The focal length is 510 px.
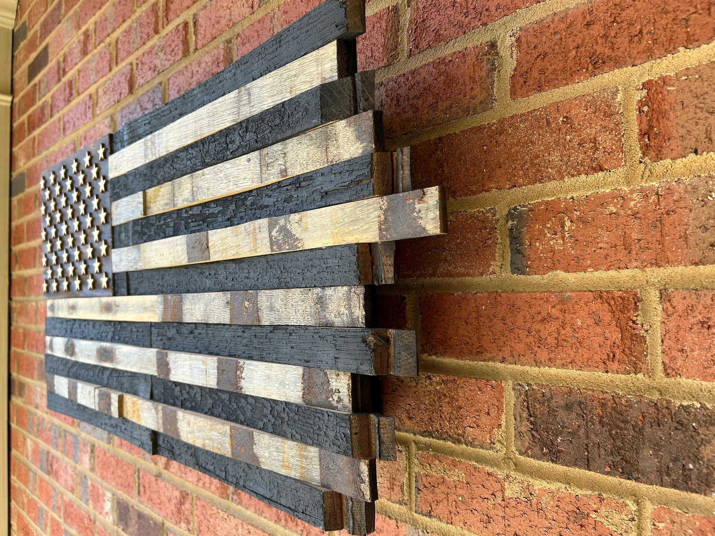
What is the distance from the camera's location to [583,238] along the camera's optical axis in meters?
0.47

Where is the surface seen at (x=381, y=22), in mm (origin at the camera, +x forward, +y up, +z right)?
(650, 314, 31)

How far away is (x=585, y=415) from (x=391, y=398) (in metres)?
0.24

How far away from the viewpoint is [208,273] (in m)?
0.74

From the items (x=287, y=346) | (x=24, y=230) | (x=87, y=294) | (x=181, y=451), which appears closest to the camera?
(x=287, y=346)

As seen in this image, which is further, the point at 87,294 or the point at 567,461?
the point at 87,294

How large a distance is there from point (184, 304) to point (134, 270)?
0.21 meters

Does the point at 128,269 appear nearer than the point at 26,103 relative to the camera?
Yes

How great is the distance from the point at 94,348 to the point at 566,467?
2.92ft

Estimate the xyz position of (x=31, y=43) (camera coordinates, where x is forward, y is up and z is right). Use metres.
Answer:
(1.62, 0.71, -1.03)

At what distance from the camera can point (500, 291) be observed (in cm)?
53

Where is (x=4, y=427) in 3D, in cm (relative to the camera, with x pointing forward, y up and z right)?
(179, -56, -124)

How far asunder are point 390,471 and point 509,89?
1.55ft

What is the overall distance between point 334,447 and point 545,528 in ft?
0.73

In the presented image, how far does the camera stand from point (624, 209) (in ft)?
1.46

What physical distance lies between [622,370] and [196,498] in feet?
2.62

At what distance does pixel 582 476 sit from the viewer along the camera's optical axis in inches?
18.5

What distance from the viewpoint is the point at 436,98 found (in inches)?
23.2

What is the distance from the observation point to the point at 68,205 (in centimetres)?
117

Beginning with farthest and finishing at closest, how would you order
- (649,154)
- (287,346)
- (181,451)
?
(181,451) > (287,346) > (649,154)

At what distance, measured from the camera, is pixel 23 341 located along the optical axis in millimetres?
1657

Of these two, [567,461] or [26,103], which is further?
[26,103]

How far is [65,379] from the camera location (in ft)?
3.65
